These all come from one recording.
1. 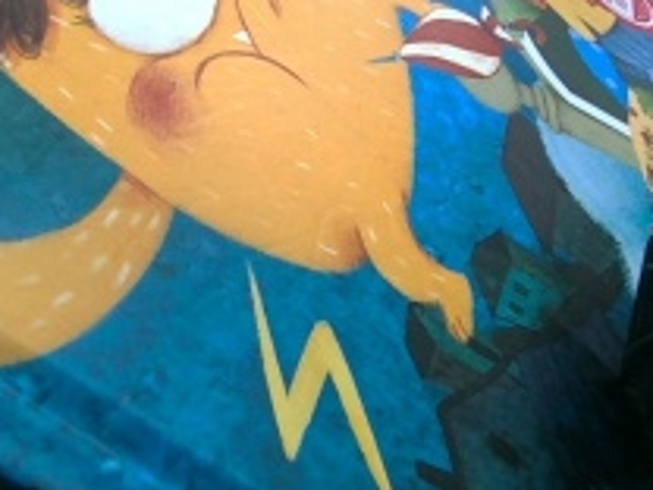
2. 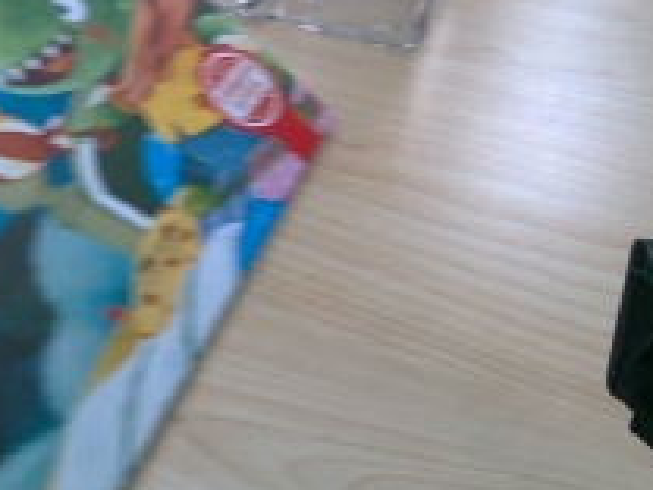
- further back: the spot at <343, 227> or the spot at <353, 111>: The spot at <353, 111>.
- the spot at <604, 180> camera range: 0.26 metres.
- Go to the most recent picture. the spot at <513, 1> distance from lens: 0.36 metres.
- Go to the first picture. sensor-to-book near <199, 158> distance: 0.07 metres.
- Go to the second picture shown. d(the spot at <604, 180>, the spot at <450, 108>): 0.06 metres.
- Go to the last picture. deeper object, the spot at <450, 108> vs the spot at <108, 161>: The spot at <450, 108>.
